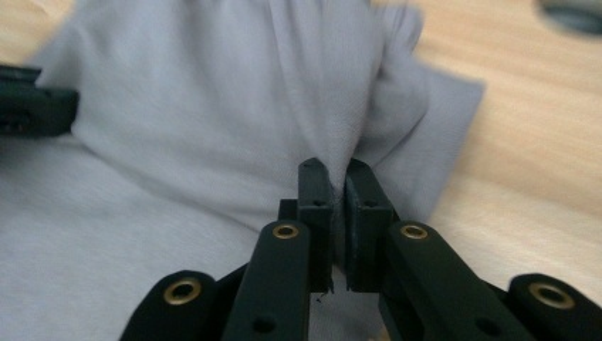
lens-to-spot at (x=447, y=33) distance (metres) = 0.157
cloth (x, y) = (x=213, y=107)
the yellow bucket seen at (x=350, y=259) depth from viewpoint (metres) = can't see any yellow bucket
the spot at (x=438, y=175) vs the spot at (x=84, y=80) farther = spot at (x=84, y=80)
